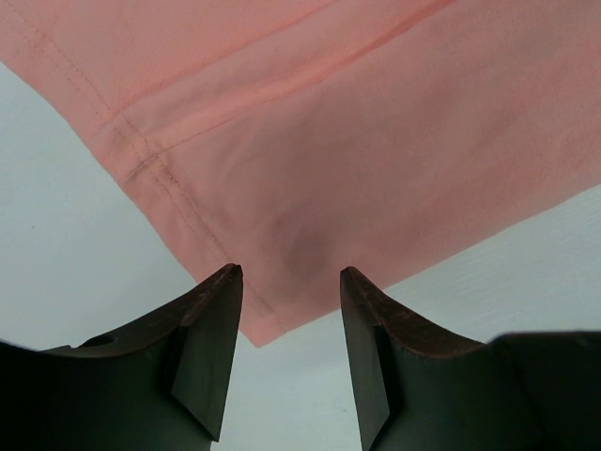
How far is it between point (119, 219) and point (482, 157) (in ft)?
0.587

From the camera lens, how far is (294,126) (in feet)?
0.498

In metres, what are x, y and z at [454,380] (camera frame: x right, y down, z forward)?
(0.019, 0.019, 0.046)

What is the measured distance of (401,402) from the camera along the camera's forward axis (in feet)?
0.199

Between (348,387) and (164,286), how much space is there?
0.122 metres

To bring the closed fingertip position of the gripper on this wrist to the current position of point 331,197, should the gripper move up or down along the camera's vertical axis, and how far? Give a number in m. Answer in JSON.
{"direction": "up", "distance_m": 0.031}

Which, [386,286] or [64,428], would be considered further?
[386,286]

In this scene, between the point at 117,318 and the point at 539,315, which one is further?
the point at 117,318

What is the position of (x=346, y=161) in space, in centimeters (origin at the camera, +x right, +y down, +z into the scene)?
(1.8, -2.9, 15.3)

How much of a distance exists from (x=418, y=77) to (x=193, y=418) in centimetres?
12.9

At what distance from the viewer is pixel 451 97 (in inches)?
5.24

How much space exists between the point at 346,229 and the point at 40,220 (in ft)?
0.584

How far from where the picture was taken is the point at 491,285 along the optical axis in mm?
166

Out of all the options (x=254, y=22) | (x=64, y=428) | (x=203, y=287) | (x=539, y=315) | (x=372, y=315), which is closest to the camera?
(x=64, y=428)

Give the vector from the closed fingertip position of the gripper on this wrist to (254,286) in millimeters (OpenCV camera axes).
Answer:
(-19, 12, 41)

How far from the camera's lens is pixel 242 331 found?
0.207m

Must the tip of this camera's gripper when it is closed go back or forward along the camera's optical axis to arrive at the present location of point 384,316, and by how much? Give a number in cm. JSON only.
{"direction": "back", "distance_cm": 5.9}

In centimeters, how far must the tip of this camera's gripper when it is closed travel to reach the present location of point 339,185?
4.3

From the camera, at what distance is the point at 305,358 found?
211mm

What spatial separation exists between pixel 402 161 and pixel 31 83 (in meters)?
0.177

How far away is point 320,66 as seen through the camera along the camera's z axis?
14.0 cm

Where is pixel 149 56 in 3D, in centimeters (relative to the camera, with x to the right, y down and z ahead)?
(-6.5, -7.4, 15.4)

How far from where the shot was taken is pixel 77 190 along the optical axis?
0.196 meters

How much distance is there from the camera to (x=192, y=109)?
6.16 inches

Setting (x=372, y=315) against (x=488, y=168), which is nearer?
(x=372, y=315)

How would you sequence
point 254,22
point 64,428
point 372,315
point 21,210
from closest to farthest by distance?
point 64,428 < point 372,315 < point 254,22 < point 21,210

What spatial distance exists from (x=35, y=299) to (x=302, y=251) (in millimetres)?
194
